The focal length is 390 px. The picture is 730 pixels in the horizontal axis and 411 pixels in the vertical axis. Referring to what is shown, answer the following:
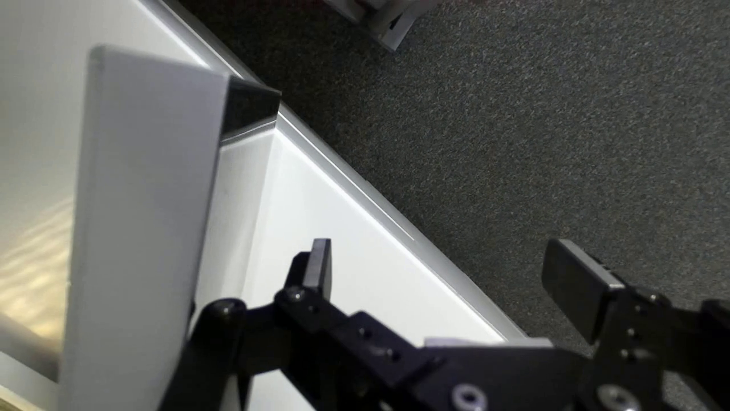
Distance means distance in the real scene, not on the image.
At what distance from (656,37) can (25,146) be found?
5.495 feet

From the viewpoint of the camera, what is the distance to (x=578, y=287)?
0.445ft

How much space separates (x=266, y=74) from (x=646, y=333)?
119.4cm

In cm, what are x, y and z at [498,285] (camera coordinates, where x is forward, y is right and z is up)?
(149.1, 53.3, -30.8)

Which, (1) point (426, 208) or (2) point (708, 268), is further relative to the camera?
(2) point (708, 268)

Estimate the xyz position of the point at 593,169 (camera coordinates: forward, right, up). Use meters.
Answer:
(1.416, 0.851, 0.129)

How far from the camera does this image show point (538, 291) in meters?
1.527

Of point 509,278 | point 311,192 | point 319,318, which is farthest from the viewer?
point 509,278

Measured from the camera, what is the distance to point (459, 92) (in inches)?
49.64

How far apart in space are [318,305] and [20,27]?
0.336m

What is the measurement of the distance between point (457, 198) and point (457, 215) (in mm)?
63

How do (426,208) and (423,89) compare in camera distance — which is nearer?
(423,89)

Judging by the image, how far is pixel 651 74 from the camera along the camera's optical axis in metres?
1.336

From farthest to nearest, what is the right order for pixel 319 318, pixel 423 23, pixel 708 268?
pixel 708 268
pixel 423 23
pixel 319 318

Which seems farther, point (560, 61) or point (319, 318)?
point (560, 61)

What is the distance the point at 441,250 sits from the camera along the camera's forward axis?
1.411 m

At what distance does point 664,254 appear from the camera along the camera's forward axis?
1568 mm

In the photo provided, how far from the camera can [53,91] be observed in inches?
11.80

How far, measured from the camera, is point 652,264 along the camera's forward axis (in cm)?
157.5

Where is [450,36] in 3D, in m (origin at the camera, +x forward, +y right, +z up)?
(1.209, 0.284, 0.520)

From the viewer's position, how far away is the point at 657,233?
153.4cm

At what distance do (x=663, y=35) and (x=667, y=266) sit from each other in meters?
0.897

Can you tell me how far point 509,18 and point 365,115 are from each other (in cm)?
53.9
